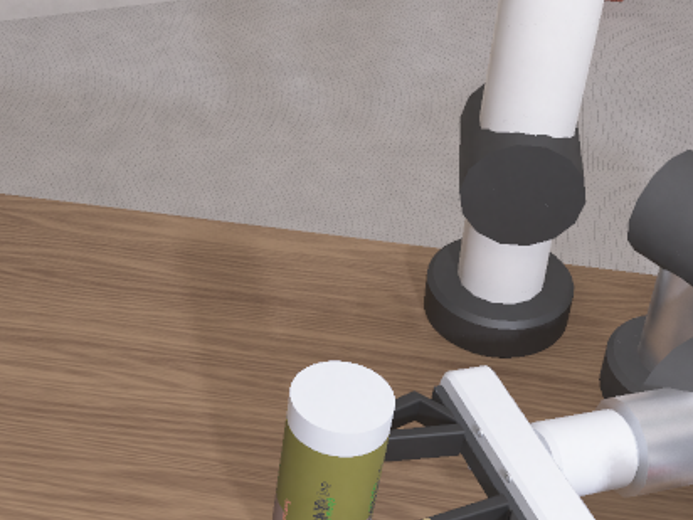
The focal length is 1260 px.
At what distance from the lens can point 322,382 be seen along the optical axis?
603 millimetres

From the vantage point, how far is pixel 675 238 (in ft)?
2.489

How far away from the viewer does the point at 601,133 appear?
8.356 ft

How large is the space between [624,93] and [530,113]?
6.444ft

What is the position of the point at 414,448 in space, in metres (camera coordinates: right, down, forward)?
(0.037, 0.102, 0.682)

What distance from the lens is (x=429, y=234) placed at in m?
2.268

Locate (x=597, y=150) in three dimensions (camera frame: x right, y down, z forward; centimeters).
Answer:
(49.3, -21.5, 250.0)

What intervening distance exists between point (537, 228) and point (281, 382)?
20.1 centimetres

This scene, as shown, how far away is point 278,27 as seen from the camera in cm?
282.3

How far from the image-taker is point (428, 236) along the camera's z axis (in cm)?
226.4

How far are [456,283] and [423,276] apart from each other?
0.062 metres

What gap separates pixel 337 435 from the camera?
578 millimetres

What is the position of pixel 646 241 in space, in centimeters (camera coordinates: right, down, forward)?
(18.3, -1.1, 77.8)

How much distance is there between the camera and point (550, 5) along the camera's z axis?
733mm

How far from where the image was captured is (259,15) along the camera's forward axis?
286.1cm
